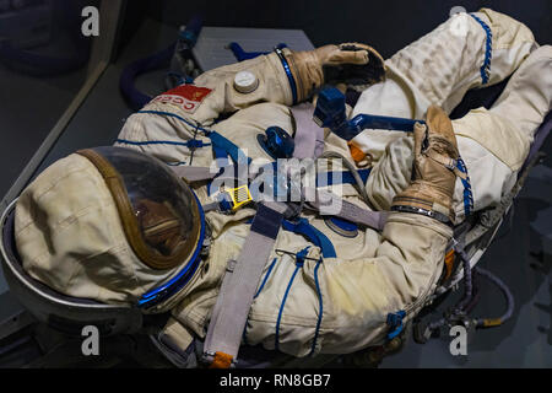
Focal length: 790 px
Q: Tell me how far into the scene the harness buckle @ (234, 198) sits, measured from the camera. Use m.
A: 1.65 meters
Q: Work out how far the glove cuff @ (426, 202) is from the camera's viewpoint. Use m.
A: 1.68 meters
Q: Find the depth of the point at (130, 269). Use m.
A: 1.38 meters
Q: How far from the camera would you say the clear visor @ (150, 205) is, in m?
A: 1.40 meters
Q: How far is it from the grey strap @ (242, 284) over to the harness buckle @ (234, 198), in m?
A: 0.21 meters
Q: Checking: how far is the grey strap @ (242, 284) from my camera right now, in m?
A: 1.52 meters
Q: Please report the distance between the lens and the brown leather glove @ (432, 170). Use m.
A: 1.70 meters
